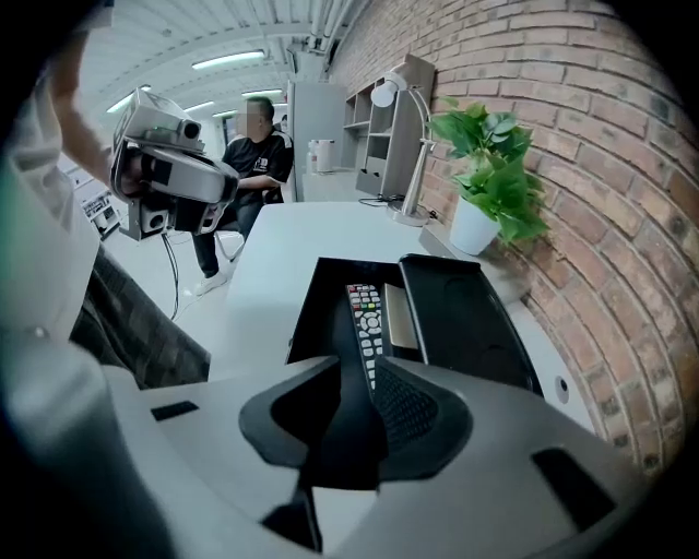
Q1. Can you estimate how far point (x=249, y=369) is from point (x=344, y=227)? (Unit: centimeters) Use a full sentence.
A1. The actual distance between point (x=344, y=227) and point (x=249, y=369) is close to 37 cm.

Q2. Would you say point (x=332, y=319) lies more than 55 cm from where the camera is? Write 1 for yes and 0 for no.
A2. 0

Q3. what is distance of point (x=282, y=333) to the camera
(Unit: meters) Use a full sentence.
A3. In camera coordinates, point (x=282, y=333) has a depth of 0.20 m.

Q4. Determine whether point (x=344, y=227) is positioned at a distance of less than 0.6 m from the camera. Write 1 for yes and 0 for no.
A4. 1

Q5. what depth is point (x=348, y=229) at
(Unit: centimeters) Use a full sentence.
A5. Along the camera's viewing axis, point (x=348, y=229) is 42 cm out.

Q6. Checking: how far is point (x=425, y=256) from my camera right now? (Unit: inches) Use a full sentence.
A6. Relative to the camera, point (x=425, y=256) sits at a depth of 9 in.

